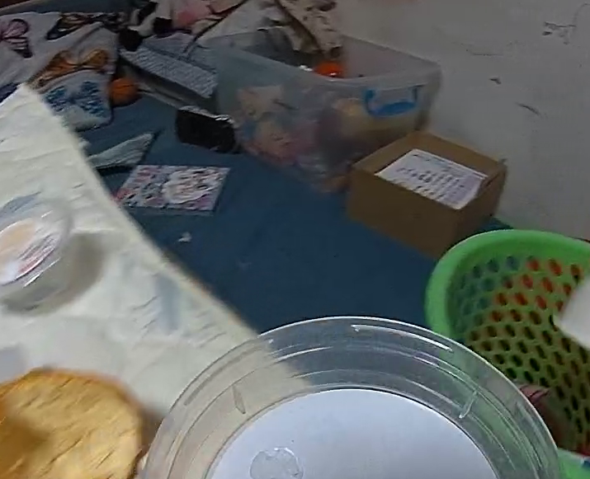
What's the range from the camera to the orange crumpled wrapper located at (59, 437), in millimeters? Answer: I'd say 182 mm.
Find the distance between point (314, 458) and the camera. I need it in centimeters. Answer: The depth is 9.7 cm.
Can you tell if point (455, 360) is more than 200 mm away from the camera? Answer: no
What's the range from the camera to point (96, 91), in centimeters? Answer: Maybe 136.3 cm.
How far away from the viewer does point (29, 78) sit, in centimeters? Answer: It's roughly 128.1 cm from the lens.
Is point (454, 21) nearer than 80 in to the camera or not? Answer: yes
